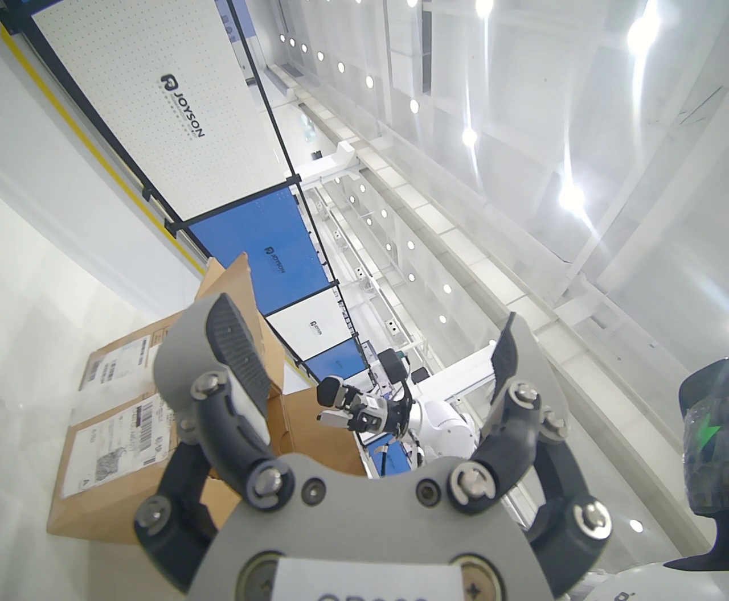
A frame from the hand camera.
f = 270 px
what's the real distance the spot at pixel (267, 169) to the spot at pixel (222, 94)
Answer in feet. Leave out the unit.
1.9
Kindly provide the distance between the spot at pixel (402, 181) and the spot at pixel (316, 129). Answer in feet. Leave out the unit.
11.1
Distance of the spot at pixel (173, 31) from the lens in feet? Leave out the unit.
4.8
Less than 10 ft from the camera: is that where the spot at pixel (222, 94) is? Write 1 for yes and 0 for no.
1
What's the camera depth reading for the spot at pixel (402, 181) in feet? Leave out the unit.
23.0
